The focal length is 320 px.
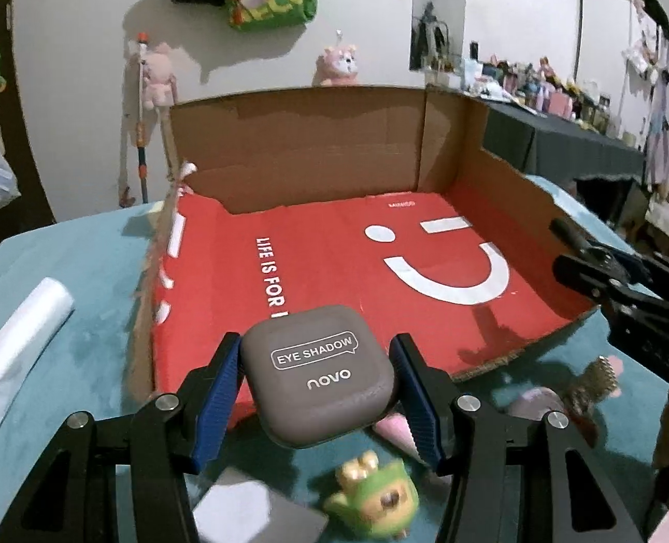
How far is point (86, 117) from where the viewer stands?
89.5cm

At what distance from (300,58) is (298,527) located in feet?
4.401

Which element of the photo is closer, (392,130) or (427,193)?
(392,130)

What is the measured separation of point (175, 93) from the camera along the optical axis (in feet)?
3.091

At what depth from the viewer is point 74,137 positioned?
0.919 meters

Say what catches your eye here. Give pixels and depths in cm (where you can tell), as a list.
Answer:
- open cardboard box [319,146]: 32.7 cm
- white roll [18,337]
- grey square card [259,524]: 11.1 cm
- grey square eye shadow case [319,376]: 9.8 cm
- teal tabletop [60,265]: 27.1 cm

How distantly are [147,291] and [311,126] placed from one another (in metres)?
0.235

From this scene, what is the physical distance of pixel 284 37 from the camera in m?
0.971

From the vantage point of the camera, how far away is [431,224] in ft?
1.141

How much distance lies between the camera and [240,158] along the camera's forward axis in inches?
12.17

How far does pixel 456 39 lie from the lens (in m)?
1.131

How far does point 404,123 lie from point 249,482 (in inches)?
14.30

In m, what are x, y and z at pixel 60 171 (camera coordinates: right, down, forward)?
(-1.208, -0.435, 0.973)

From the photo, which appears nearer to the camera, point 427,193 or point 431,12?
point 427,193

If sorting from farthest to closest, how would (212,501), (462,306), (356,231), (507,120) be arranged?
(507,120) → (356,231) → (462,306) → (212,501)

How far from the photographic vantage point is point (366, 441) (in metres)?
0.169

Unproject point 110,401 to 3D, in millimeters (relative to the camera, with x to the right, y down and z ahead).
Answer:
(-153, 93, 168)

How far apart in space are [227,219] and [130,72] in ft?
3.598
